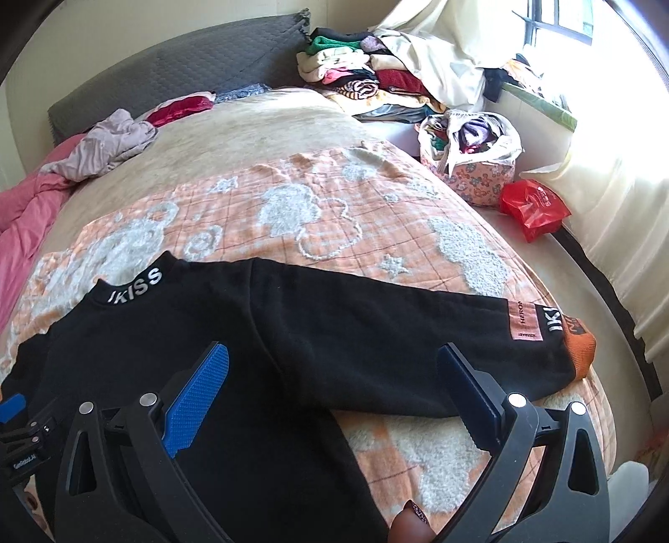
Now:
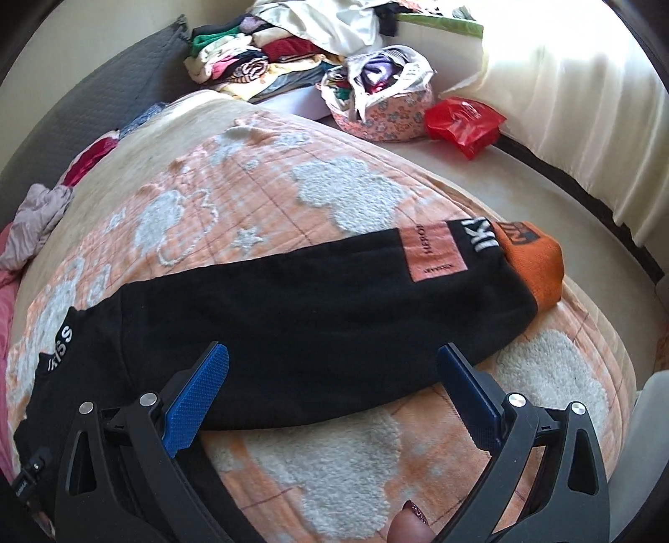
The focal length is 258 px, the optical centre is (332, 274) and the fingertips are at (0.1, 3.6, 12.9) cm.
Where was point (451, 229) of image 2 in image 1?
[537, 311]
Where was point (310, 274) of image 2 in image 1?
[449, 313]
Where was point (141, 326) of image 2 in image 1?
[278, 303]
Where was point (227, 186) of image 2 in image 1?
[368, 208]
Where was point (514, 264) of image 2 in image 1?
[568, 345]
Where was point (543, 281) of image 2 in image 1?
[581, 361]
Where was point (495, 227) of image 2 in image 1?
[562, 317]
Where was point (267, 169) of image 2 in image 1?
[406, 209]
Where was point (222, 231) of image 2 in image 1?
[369, 249]
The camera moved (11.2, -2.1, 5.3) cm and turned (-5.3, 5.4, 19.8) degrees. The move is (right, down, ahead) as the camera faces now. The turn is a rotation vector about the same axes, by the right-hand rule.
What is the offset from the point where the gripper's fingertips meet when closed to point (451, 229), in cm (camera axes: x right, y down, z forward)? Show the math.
Same point in image 1: (537, 311)
Lens distortion: too large to triangulate
Estimated depth ≈ 18.6 cm
Right of the camera ≈ 9.5 cm
Down from the camera ≈ -3.5 cm
From the fingertips = (right, down, depth) − fingertips = (9.5, -3.5, 18.6) − (0.1, 3.6, 12.9) = (9.4, -7.1, 5.7) cm
Would closing now pinch that exact spot? no
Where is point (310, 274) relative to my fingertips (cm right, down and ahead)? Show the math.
Same point in image 1: (449, 313)
Lens distortion: too large to triangulate
Estimated depth ≈ 19.0 cm
Right of the camera = (x − centre x) × depth ÷ focal length = (310 − 332) × 19.0 ÷ 258 = -1.6 cm
Down from the camera = (y − centre y) × depth ÷ focal length = (274 − 274) × 19.0 ÷ 258 = 0.0 cm
From the fingertips = (right, down, depth) − fingertips = (-1.6, 0.0, 19.0) − (0.1, 3.6, 12.9) = (-1.7, -3.6, 6.1) cm
Would closing now pinch that exact spot? no
